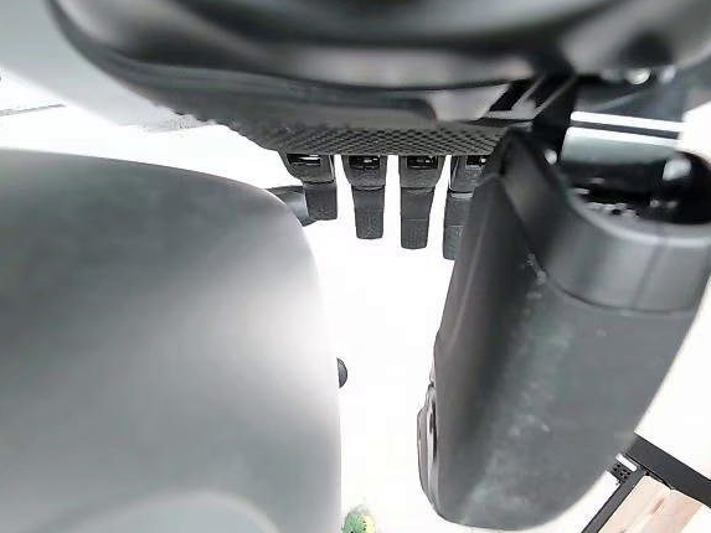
Pixel x=211, y=113 closer than 4 centimetres to the lens? Return a boolean.
false

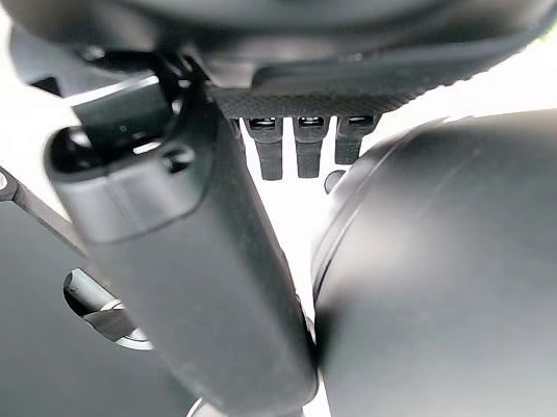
Pixel x=420, y=236 closer than 4 centimetres to the lens? Return a boolean.
false

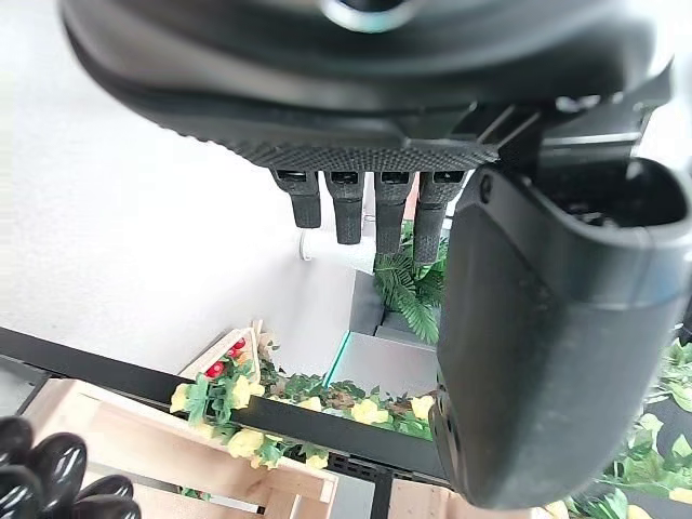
Pixel x=484, y=26 closer than 2 centimetres to the lens? Return a boolean.
false

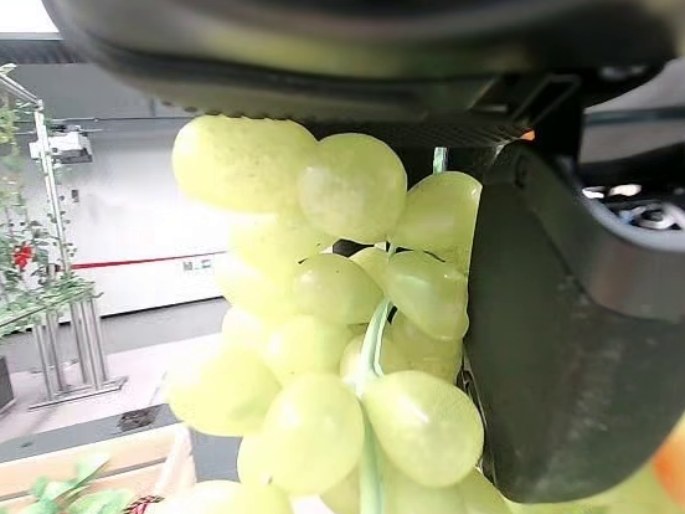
Pixel x=525, y=165 closer than 10 centimetres to the lens? Return a boolean.
true

